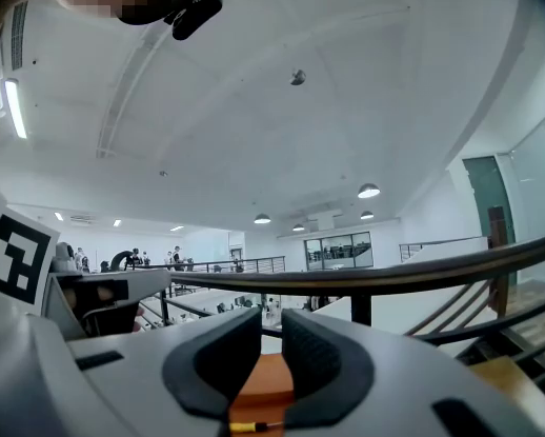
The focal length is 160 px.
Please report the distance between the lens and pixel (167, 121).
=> 222.6 centimetres
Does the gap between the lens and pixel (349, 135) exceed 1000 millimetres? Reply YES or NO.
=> YES
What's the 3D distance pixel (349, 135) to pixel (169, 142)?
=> 346.2 centimetres
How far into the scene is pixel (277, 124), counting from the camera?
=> 265.1 centimetres
